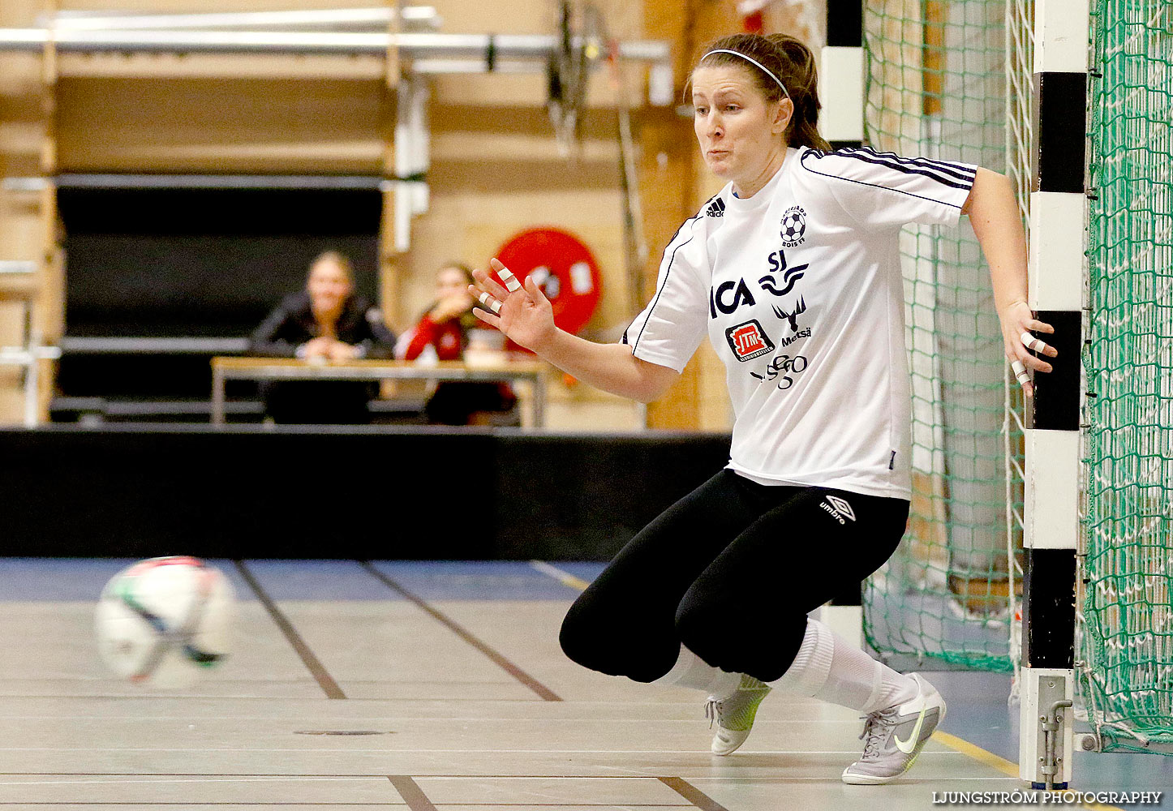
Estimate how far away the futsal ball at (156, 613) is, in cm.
619.1
